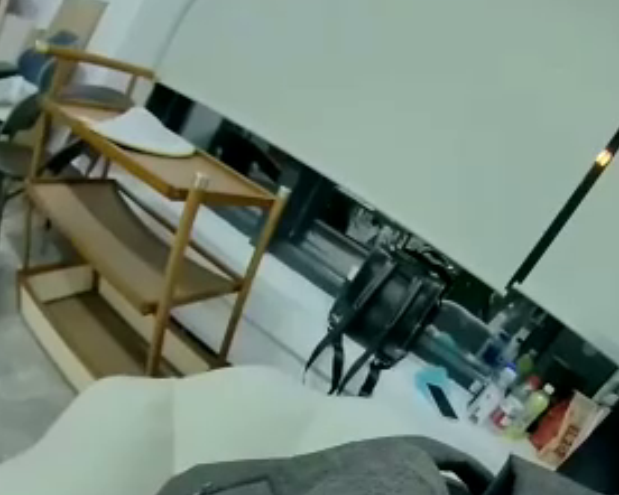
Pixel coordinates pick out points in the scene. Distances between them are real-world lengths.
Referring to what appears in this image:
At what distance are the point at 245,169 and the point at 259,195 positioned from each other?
4.061 ft

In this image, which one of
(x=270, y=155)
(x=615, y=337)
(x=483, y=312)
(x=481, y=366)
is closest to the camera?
(x=615, y=337)

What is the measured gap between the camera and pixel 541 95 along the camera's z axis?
0.81 metres

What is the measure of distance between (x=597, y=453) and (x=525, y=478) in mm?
693

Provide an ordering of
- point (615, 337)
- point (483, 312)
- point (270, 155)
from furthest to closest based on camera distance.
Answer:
point (270, 155), point (483, 312), point (615, 337)

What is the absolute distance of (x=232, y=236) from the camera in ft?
4.33

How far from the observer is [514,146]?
2.779 feet

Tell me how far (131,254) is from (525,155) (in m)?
1.02

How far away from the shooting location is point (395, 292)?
90.8 cm

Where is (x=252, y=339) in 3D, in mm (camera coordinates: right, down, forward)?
(-181, 269, 1040)

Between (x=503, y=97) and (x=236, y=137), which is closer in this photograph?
(x=503, y=97)

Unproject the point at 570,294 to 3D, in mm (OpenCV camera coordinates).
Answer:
(719, 99, 757)

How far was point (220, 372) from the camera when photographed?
1.928ft

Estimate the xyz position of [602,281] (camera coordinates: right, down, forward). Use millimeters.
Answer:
(797, 49, 712)

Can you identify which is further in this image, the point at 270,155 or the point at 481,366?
the point at 270,155

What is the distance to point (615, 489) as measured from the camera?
1.153ft

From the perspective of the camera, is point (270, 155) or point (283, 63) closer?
point (283, 63)

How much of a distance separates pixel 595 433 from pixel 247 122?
56.80 inches

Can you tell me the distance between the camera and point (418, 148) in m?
0.98

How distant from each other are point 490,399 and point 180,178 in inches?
35.30

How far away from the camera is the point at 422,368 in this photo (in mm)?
964

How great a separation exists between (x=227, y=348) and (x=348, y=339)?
1.093 ft

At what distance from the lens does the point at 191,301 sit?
2.311ft
